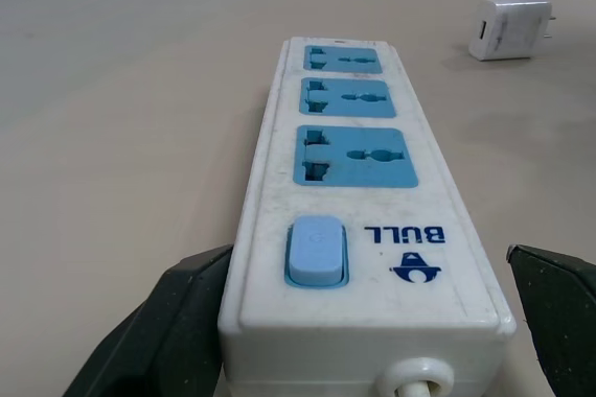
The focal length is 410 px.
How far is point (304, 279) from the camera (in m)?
0.08
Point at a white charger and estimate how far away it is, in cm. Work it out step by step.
Location: (511, 29)
Edge pixels: (475, 30), (546, 30)
Apparent size = 546 - 475 = 71 px
Actual size ≈ 5.0 cm
Distance = focal length × actual size / apparent size = 410 × 5.0 / 71 = 28.9 cm
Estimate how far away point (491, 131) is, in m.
0.22
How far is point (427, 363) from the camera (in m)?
0.08
